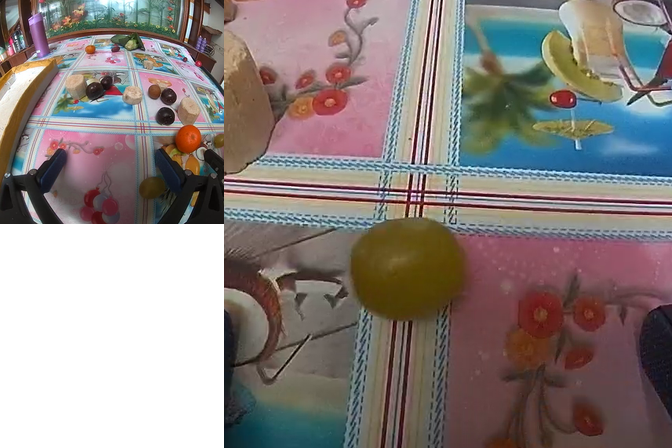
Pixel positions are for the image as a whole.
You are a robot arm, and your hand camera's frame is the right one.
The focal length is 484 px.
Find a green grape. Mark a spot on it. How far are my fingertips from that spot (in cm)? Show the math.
Where the fingertips would meet: at (437, 300), depth ~ 12.9 cm
Green grape: at (408, 268), depth ~ 10.2 cm
Ahead = object depth - fingertip depth = 10.2 - 12.9 = -2.7 cm
Right of the fingertips ~ -0.6 cm
Down from the fingertips ~ -1.5 cm
Distance = sqrt(ahead**2 + right**2 + down**2) = sqrt((-2.7)**2 + (-0.6)**2 + (-1.5)**2) = 3.1 cm
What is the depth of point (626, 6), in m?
0.192
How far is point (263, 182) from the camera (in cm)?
13.7
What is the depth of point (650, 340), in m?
0.101
